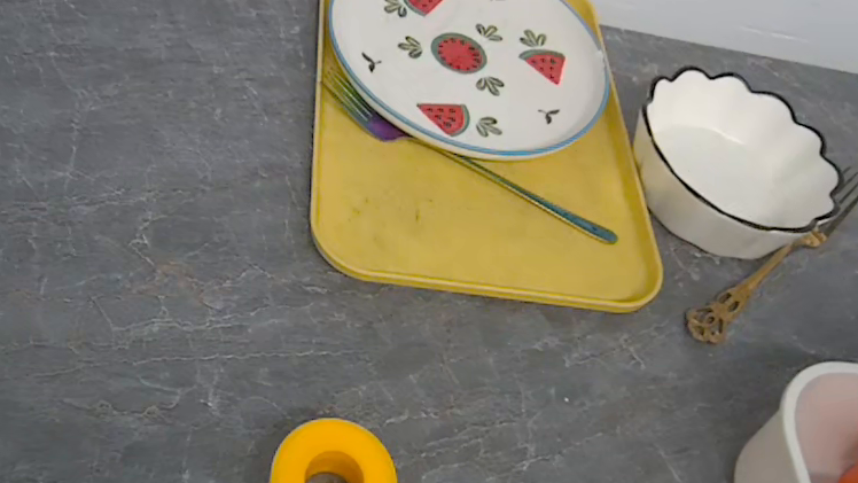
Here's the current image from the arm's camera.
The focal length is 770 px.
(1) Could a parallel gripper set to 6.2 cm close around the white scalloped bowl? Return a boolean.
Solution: False
